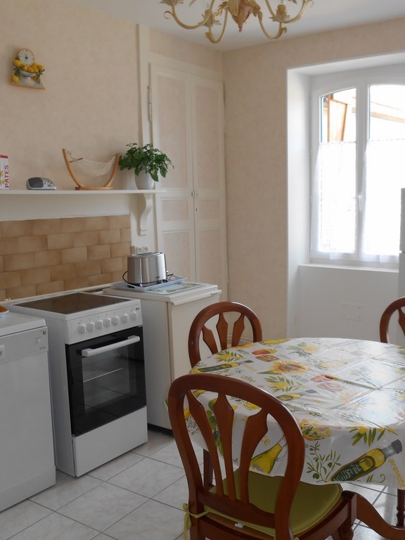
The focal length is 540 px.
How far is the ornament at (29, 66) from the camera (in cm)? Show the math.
Opposite edges: (27, 48), (27, 87)
Physical size ≈ 22.5 cm
Apparent size = 87 - 48 = 39 px
Distance from the camera = focal length × physical size / apparent size = 540 × 22.5 / 39 = 311.5 cm
